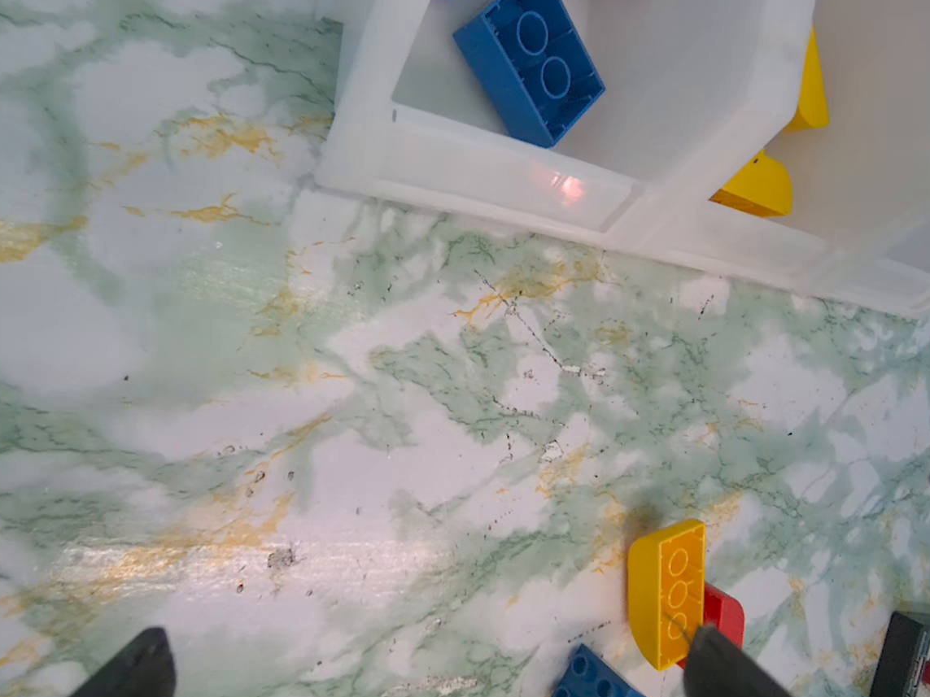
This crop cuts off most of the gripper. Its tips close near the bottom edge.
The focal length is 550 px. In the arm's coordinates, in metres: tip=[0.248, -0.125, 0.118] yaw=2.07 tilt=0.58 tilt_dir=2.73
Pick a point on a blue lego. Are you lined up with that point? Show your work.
Blue lego: at (519, 43)
Where the gripper would land: (275, 460)
Offset right in the image ≈ 0.080 m
Offset up in the image ≈ 0.133 m
Image right, in the arm's axes = (cos(yaw), sin(yaw)) = (cos(2.07), sin(2.07)) = (-0.479, 0.878)
Image up, in the arm's axes = (-sin(yaw), cos(yaw)) = (-0.878, -0.479)
Move = offset right * image right + offset up * image up = 0.080 * (-0.479, 0.878) + 0.133 * (-0.878, -0.479) = (-0.155, 0.007) m
Target = tip + move = (0.248, -0.125) + (-0.155, 0.007) = (0.093, -0.118) m
Distance to move = sqrt((-0.155)^2 + 0.007^2) = 0.155 m
Lined up (within 0.02 m)? 0.155 >= 0.02, so no
